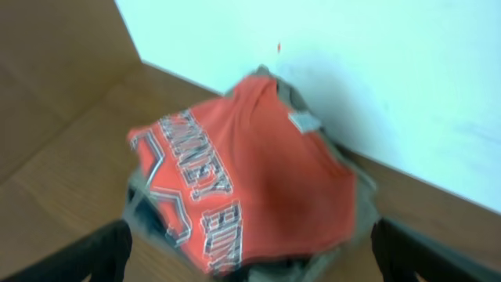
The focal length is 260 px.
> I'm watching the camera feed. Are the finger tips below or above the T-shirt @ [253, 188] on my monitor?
below
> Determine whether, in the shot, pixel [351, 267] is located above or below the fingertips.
below
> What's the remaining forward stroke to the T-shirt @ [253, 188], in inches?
6.5
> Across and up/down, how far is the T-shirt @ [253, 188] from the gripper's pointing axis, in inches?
right: 0.1 and down: 4.1
